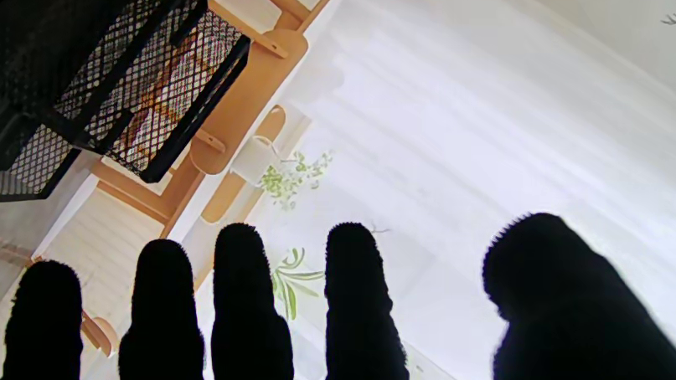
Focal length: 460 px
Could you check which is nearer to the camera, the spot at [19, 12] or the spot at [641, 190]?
the spot at [19, 12]
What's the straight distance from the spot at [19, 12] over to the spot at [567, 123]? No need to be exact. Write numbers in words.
four hundred sixty-seven millimetres
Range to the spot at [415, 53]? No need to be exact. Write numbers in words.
four hundred eighty-one millimetres
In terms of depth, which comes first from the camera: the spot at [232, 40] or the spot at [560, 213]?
the spot at [232, 40]
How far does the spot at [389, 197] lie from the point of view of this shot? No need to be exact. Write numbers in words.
four hundred seventy-one millimetres
